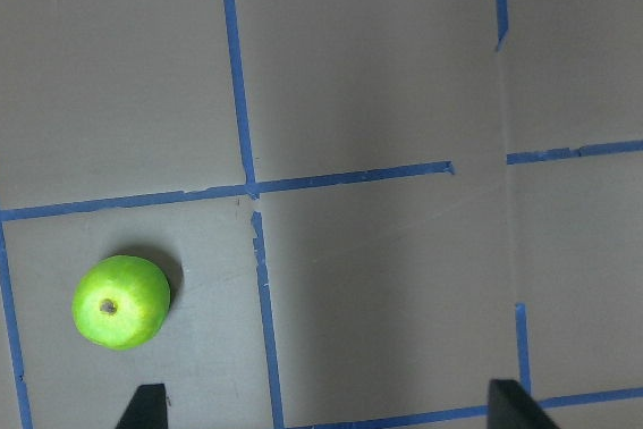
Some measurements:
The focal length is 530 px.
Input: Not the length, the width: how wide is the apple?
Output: 7.4 cm.
